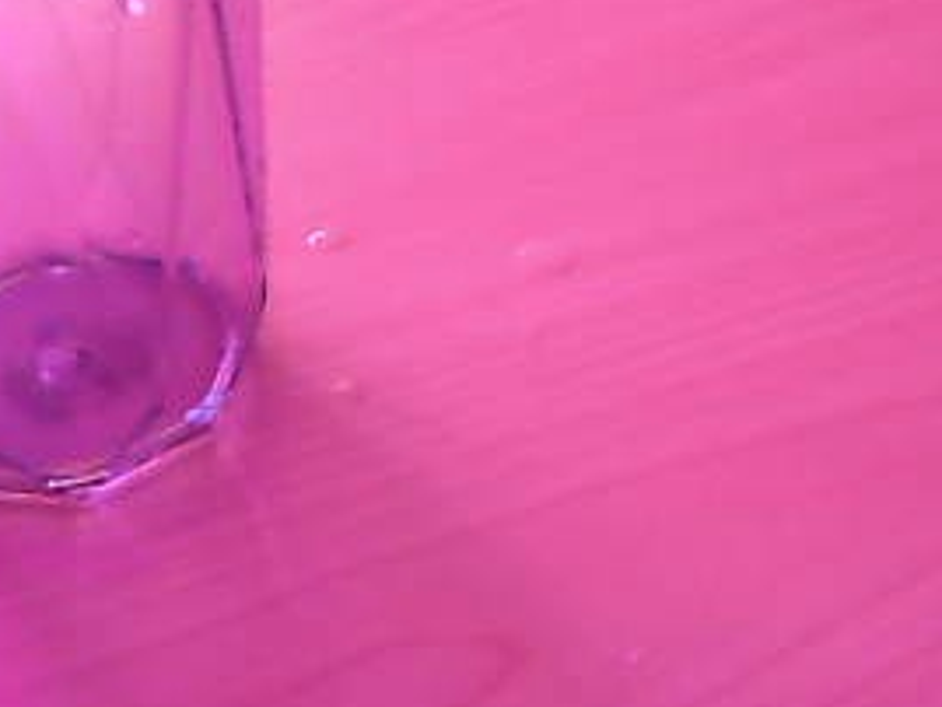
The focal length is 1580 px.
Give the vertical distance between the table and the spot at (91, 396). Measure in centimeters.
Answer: ~2.1 cm
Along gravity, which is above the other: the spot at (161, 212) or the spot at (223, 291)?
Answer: The spot at (161, 212)
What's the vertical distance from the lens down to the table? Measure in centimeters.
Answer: ~20.1 cm
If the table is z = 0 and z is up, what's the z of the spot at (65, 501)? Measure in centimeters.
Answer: ~0.0 cm
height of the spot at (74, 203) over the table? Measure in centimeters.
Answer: ~6.1 cm
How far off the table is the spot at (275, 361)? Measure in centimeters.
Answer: ~0.0 cm
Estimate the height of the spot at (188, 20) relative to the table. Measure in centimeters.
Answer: ~8.6 cm
